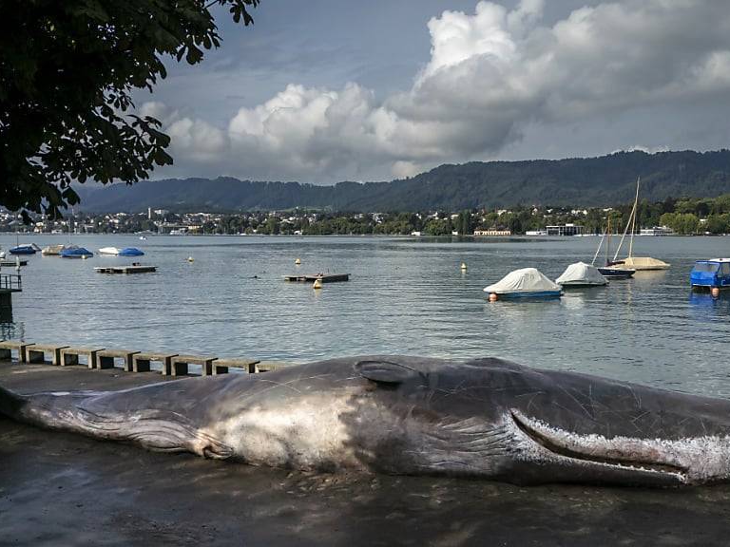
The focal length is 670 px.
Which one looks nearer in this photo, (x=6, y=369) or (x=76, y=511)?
(x=76, y=511)

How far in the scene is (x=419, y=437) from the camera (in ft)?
31.7

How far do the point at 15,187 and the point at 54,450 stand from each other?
5.90m

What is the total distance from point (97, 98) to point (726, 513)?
953 cm

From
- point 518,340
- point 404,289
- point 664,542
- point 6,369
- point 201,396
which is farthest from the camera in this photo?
point 404,289

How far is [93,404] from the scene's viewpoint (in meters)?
12.4

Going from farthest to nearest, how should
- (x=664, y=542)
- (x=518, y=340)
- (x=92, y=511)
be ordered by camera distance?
1. (x=518, y=340)
2. (x=92, y=511)
3. (x=664, y=542)

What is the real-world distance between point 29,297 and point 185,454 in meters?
74.2

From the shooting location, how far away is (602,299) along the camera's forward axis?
66109 millimetres

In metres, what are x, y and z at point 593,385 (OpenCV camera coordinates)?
(3.43, 1.68, 9.98)

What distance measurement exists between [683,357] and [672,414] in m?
29.8

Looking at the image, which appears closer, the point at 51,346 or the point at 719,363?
the point at 51,346

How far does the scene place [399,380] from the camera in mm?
9878

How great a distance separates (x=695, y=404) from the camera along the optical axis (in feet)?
31.7

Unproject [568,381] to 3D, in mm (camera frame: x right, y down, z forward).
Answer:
(3076, 1628, 10033)

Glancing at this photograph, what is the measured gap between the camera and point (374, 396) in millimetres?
9908

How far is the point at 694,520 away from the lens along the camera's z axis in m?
8.40

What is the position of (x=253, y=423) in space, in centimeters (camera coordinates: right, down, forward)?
(-173, 233, 1055)

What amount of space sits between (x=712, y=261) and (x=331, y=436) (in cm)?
7266

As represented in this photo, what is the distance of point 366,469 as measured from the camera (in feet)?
32.6

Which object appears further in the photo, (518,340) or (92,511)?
(518,340)

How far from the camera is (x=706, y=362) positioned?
34.5 m

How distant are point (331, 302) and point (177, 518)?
56872 mm
